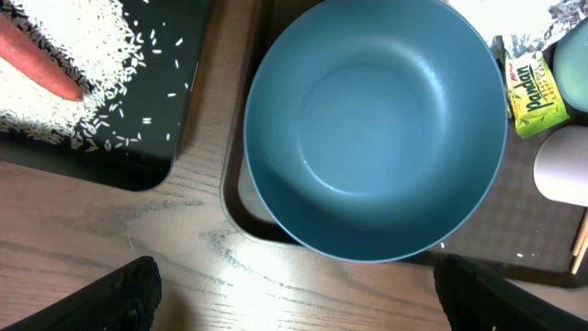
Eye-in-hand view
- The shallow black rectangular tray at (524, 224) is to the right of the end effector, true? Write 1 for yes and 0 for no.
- 1
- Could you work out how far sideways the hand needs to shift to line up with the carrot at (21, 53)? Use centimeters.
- Left: 19.2cm
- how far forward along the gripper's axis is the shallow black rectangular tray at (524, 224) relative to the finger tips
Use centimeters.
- Roughly 17.6cm
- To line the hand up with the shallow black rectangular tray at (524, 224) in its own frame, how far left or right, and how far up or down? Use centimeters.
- Right: 23.4cm, then down: 11.5cm
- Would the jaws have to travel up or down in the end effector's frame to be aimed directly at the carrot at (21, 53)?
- Up
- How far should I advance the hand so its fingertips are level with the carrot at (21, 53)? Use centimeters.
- Roughly 14.9cm
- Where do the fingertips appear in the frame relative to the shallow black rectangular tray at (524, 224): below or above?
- Below
